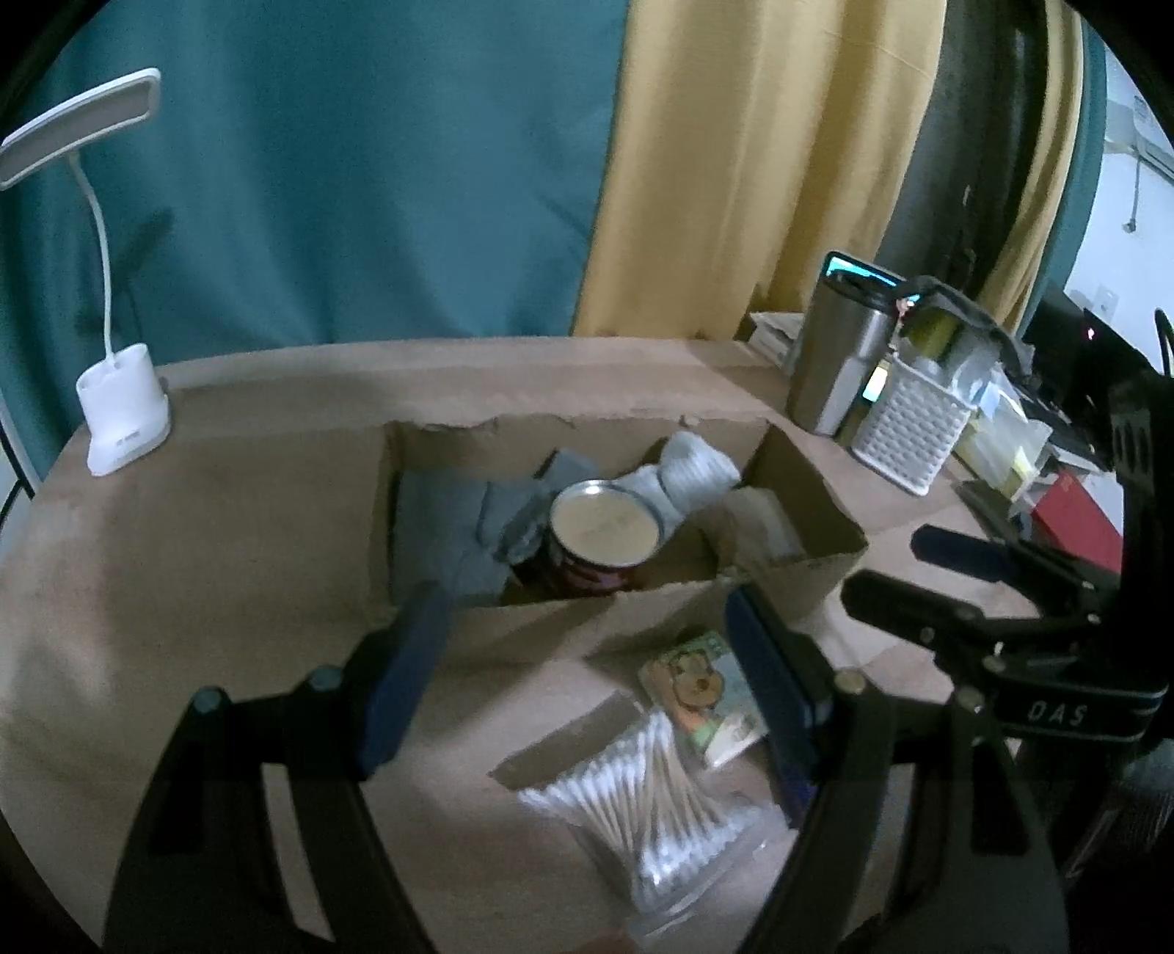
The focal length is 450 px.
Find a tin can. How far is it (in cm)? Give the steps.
Location: (605, 531)
Edge pixels: (547, 537), (663, 537)
Size in pixels = 663 − 547 = 116 px
Actual size ≈ 5.3 cm
Distance = focal length × actual size / size in pixels = 450 × 5.3 / 116 = 20.6 cm
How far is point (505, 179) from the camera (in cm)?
35.8
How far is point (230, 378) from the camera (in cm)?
35.5
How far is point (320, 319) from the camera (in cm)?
40.3
